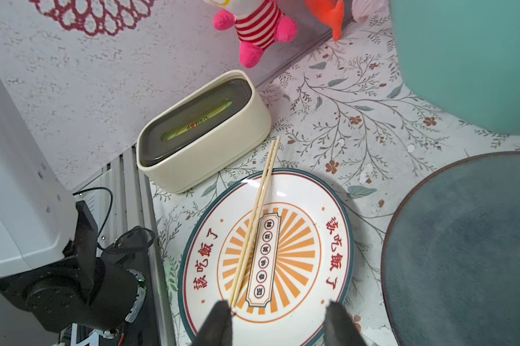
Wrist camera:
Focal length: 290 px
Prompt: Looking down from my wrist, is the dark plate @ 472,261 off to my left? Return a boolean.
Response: False

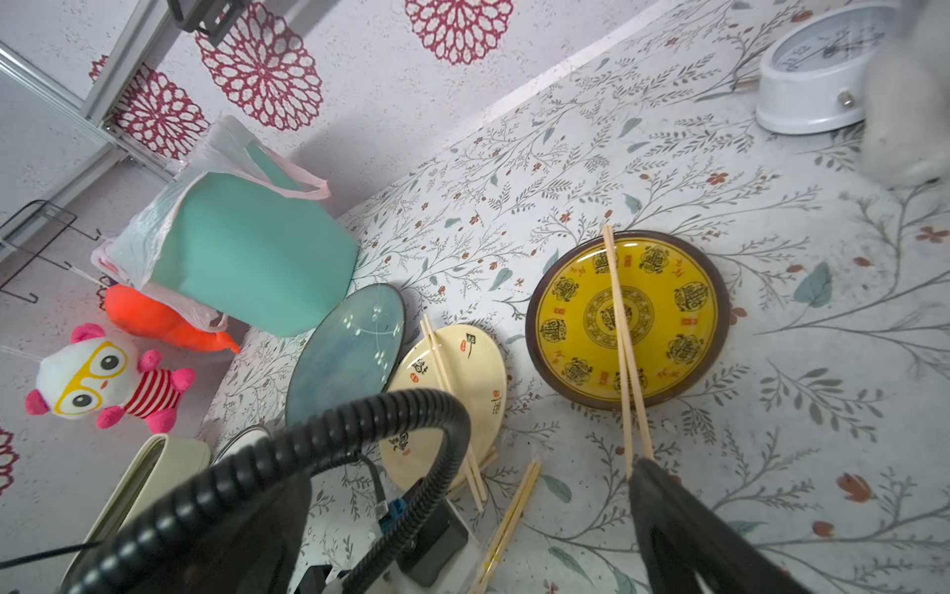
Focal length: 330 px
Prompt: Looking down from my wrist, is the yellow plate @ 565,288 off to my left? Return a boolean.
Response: False

